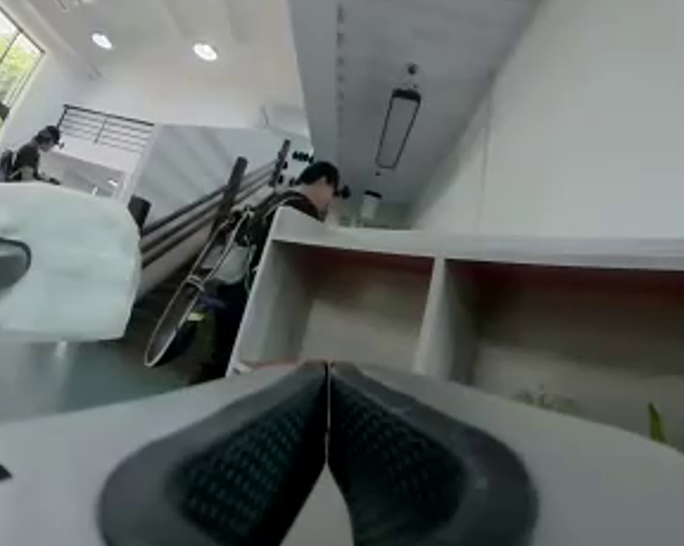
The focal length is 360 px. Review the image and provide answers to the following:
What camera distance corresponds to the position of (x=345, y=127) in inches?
125.32

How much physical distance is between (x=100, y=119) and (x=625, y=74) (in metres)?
7.722

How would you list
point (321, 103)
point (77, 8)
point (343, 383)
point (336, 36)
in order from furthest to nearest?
point (77, 8) → point (321, 103) → point (336, 36) → point (343, 383)

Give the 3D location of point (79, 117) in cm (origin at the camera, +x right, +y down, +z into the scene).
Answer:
(-520.5, -283.7, 561.8)

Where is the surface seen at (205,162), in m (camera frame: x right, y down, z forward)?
(-1.617, -1.258, 3.900)

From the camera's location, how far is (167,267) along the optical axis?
3.586m

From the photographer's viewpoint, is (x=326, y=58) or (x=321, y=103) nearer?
(x=326, y=58)

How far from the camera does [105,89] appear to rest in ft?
18.350

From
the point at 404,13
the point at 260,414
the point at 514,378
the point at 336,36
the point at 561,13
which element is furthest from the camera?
the point at 336,36

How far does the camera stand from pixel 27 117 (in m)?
5.210

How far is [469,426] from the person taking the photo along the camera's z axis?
8.0 centimetres

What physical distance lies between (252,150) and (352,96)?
9.729 feet

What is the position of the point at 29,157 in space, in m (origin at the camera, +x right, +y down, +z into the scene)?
(-2.590, -0.827, 2.281)

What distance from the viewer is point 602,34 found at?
84.9 centimetres

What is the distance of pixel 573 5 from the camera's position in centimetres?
102.1

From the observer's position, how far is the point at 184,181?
3547 mm

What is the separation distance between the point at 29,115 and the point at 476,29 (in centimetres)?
801.3

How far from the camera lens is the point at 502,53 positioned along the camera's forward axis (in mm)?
1776

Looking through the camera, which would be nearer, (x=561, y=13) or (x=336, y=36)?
(x=561, y=13)

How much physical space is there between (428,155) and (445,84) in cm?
103.4

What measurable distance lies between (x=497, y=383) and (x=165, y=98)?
6841 mm

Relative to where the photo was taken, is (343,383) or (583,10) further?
(583,10)

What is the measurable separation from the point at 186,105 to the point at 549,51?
19.356 ft
